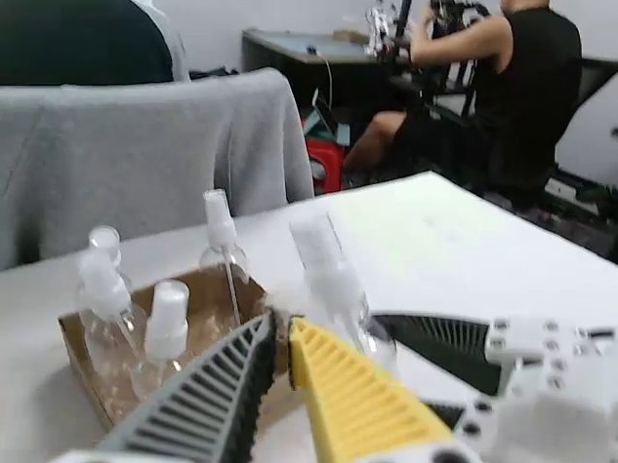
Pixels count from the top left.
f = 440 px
depth of point column 110, row 211: 51.2 centimetres.
the plain white wall at column 271, row 12 ↔ point column 193, row 192 distance: 221.1 centimetres.
the plain white wall at column 271, row 12 depth value: 244.6 centimetres.
depth order point column 23, row 289 vs point column 582, row 140 - farther: Point column 582, row 140.
point column 255, row 190 depth estimate: 62.9 centimetres.
camera-to-point column 163, row 273 distance: 52.3 centimetres.
point column 163, row 273 ↔ point column 582, row 140 distance: 222.2 centimetres.
